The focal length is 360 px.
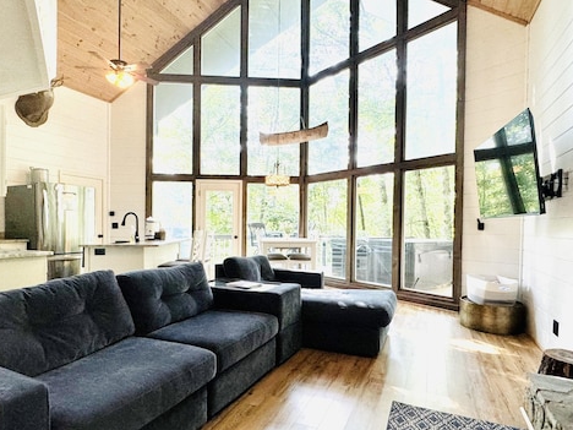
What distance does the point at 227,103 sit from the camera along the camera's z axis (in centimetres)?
714

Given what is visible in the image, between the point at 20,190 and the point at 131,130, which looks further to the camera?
the point at 131,130

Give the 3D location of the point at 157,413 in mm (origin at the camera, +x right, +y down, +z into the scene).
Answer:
(-603, 931, 1696)

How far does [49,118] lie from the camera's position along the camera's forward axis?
19.4 ft

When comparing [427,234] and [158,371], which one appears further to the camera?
[427,234]

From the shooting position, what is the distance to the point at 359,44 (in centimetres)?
607

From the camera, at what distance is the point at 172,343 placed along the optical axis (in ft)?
7.26

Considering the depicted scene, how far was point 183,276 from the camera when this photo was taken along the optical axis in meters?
2.88

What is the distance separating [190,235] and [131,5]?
3.96m

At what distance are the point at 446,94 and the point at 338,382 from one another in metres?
4.16

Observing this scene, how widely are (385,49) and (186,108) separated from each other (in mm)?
3894

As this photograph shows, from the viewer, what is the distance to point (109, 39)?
231 inches

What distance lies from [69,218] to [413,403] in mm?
5059

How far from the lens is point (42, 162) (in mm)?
5756

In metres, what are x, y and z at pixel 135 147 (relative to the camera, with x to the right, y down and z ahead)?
(-2.94, -1.32, 7.08)

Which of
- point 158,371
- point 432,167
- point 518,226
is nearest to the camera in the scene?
point 158,371

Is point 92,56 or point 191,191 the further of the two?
point 191,191

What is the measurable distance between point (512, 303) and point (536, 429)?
2.34 metres

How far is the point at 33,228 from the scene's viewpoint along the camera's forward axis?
195 inches

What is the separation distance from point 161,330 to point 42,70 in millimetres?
2512

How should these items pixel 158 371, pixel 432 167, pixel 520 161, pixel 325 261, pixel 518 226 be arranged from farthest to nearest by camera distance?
pixel 325 261 → pixel 432 167 → pixel 518 226 → pixel 520 161 → pixel 158 371

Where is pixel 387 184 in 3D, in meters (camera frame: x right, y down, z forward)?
(1.62, -0.49, 5.63)

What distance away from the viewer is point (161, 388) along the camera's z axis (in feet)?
5.65
